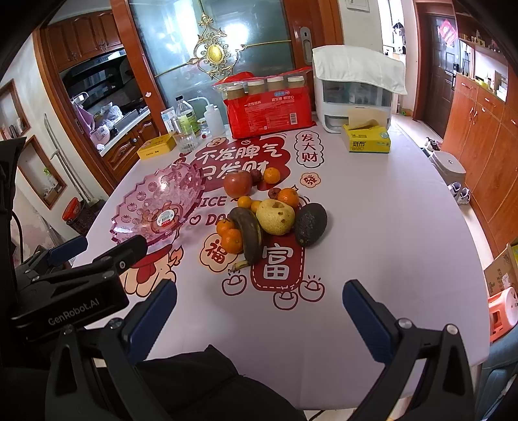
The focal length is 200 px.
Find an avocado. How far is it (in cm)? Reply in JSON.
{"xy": [311, 218], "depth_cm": 32.8}
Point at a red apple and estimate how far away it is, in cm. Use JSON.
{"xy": [238, 181], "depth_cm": 42.8}
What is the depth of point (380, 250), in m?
0.313
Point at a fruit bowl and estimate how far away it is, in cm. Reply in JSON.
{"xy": [164, 199], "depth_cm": 50.6}
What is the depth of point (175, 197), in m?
0.501
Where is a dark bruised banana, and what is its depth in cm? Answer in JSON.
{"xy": [242, 217], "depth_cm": 35.9}
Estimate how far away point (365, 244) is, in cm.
32.7
